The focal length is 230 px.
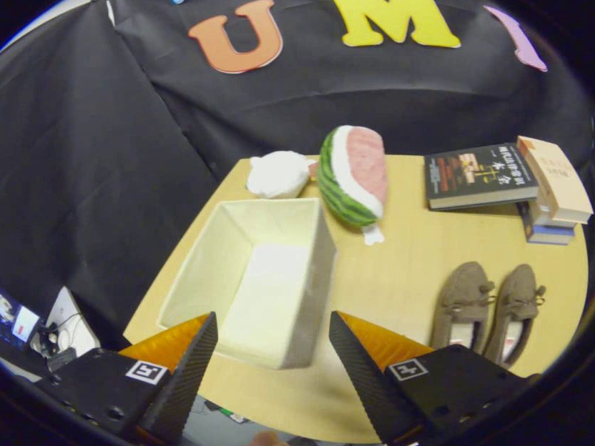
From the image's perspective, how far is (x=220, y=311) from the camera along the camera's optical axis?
0.39 meters

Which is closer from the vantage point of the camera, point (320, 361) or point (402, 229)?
point (320, 361)

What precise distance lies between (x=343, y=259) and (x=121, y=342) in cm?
124.9

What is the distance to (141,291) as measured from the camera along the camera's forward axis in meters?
0.87

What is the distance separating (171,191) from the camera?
34.86 inches

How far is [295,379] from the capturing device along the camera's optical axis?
11.45 inches

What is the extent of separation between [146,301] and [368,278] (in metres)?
0.56

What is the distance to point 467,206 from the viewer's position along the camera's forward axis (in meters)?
0.39

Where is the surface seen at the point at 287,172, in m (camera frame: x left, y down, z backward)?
(0.023, -0.136, -0.531)

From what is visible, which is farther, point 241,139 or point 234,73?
point 241,139

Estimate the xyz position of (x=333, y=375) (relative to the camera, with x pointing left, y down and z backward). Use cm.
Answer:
(-6.3, 27.6, -28.1)

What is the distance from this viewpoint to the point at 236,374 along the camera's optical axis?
31.4cm

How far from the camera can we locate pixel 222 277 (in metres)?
0.40

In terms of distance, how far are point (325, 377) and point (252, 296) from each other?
22.8 centimetres

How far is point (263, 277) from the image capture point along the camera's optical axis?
0.45 meters

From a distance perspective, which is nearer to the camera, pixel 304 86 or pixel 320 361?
pixel 320 361

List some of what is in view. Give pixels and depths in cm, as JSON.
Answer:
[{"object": "wooden table", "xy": [388, 266], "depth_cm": 39.9}, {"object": "storage box", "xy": [256, 278], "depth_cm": 45.4}]

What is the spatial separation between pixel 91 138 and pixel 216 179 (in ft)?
2.12
